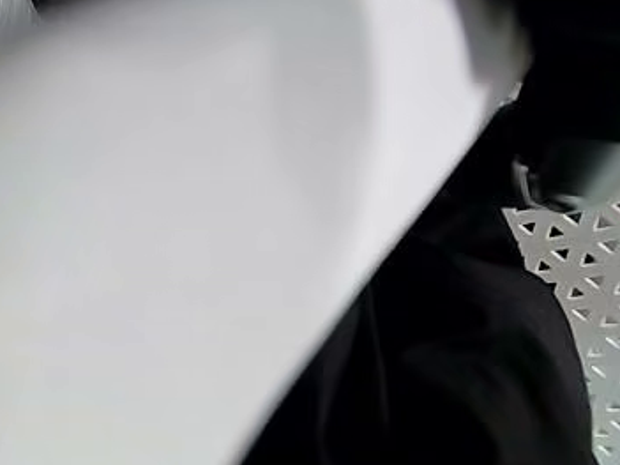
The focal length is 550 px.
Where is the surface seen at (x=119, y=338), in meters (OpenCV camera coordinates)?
(-0.033, 0.018, 0.092)

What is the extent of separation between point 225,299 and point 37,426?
4.1 cm

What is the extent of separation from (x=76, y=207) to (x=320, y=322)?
5.0cm

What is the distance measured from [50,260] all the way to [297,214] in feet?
0.152

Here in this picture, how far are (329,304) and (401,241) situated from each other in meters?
0.051

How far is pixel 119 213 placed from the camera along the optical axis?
9.1cm

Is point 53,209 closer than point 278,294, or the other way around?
point 278,294

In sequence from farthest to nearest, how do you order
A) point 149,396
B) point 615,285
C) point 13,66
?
1. point 615,285
2. point 13,66
3. point 149,396

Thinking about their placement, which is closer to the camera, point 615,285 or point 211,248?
point 211,248

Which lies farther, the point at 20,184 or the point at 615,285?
the point at 615,285

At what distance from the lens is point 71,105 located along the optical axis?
0.088m

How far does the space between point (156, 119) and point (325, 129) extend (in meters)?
0.037

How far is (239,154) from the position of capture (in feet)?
0.300

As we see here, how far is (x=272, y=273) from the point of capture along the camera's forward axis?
0.297 ft

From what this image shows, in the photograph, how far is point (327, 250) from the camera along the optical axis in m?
0.065

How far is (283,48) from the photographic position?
0.058m

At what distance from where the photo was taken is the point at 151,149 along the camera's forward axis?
0.090 m

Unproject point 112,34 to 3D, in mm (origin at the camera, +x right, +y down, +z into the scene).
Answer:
(-21, -21, 55)

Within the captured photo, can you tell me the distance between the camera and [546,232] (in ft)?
0.734

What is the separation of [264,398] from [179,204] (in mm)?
34

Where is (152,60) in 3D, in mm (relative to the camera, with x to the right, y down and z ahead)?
(-17, -18, 57)

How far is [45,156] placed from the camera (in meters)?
0.091

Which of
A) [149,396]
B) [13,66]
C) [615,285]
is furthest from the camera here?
[615,285]
